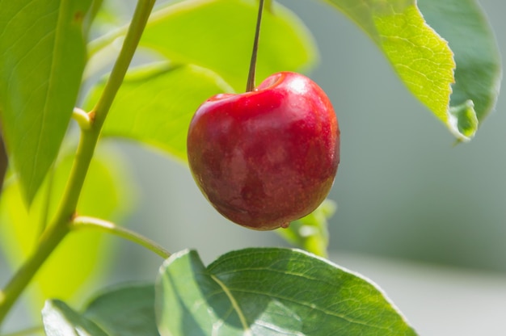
How far are the red cherry seen at 265,151 and the stem seen at 120,233 from each other?
Options: 3.8 centimetres | 1.7 centimetres
3.8 centimetres
Quick one: depth of the red cherry seen at 265,151?
Options: 16.2 centimetres | 8.2 centimetres
16.2 centimetres
Determine the physical width of the red cherry seen at 265,151.
2.3 centimetres
